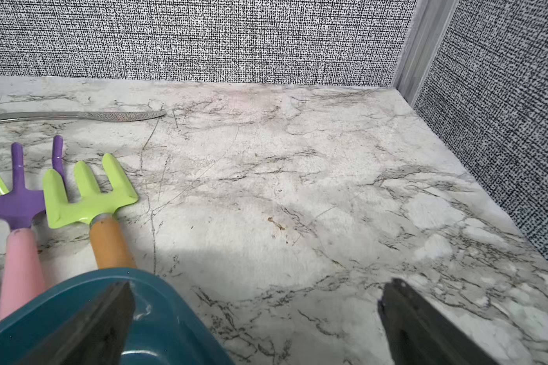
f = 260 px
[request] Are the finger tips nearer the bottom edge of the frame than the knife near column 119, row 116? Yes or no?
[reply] yes
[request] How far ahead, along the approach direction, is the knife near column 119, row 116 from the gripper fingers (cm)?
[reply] 28.6
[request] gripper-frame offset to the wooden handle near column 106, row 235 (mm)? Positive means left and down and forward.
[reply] (120, 62, 92)
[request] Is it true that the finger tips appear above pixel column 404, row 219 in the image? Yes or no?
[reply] no
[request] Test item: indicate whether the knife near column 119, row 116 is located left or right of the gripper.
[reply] left
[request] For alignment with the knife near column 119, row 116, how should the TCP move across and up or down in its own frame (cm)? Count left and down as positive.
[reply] (19.7, 4.1)
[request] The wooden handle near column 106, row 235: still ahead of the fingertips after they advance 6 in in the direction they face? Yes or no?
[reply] no
